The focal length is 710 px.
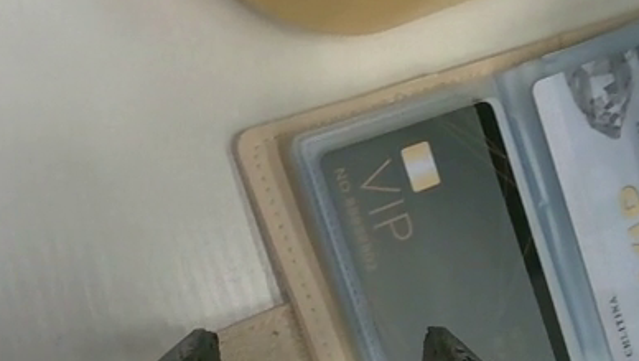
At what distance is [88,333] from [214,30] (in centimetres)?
7.4

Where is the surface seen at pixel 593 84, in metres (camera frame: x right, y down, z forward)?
(0.077, -0.026, 0.201)

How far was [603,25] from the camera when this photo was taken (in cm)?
21.7

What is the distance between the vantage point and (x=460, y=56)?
0.195 meters

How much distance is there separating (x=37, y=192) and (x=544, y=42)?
14.2cm

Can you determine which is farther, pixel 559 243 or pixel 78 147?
pixel 559 243

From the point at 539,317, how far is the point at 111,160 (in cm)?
11.4

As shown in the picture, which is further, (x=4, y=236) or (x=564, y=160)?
(x=564, y=160)

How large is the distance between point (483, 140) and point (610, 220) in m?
0.045

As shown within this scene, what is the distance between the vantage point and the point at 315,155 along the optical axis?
6.62 inches

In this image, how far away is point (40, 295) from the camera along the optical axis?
14.7 cm

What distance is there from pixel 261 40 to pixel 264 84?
1.1cm

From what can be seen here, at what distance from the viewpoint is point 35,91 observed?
15.2cm

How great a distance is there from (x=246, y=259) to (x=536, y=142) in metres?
0.084

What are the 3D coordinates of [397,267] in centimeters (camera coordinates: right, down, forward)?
(1.9, 2.1, 17.1)

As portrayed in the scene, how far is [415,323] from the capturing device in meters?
0.171

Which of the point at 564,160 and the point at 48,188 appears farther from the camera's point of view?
the point at 564,160

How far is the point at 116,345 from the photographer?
0.497 feet

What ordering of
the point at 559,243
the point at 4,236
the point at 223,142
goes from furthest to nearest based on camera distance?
the point at 559,243 → the point at 223,142 → the point at 4,236

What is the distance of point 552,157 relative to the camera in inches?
7.56

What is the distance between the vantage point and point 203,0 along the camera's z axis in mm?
169

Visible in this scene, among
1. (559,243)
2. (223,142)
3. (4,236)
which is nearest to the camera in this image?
(4,236)

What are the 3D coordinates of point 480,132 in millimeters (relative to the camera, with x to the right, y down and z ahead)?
(41, -12, 185)
